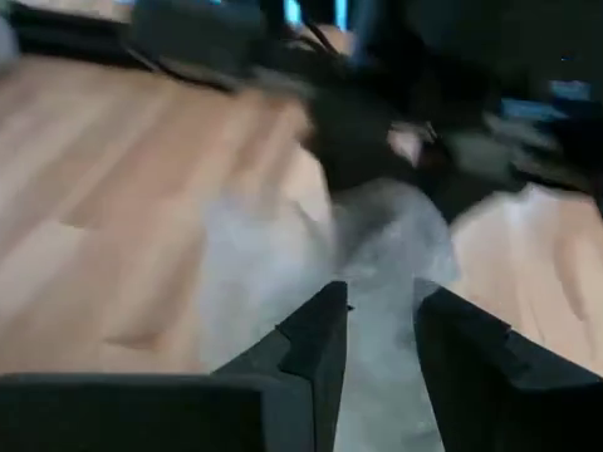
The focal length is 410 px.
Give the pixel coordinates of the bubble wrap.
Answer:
[377, 271]

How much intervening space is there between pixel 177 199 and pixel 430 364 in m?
0.298

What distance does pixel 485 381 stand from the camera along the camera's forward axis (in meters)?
0.062

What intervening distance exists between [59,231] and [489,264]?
32.9 centimetres

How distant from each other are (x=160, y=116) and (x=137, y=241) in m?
0.177

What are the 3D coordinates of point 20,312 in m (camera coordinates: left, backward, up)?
(0.182, -0.283, -0.056)

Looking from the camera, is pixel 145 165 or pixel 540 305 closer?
pixel 540 305

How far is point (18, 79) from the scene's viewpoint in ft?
1.623

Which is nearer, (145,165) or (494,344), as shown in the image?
(494,344)

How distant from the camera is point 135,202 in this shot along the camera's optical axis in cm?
35.1

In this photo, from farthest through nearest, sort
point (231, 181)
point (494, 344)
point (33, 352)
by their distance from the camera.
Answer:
point (231, 181), point (33, 352), point (494, 344)

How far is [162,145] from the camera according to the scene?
1.334ft

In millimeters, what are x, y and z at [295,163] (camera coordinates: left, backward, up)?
(4, -384, 58)

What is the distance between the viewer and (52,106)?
18.07 inches

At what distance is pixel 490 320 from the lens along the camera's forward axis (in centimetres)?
7.5

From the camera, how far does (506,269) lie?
0.288 meters

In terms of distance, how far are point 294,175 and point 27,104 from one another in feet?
1.011

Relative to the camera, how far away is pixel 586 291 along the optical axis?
0.271 metres
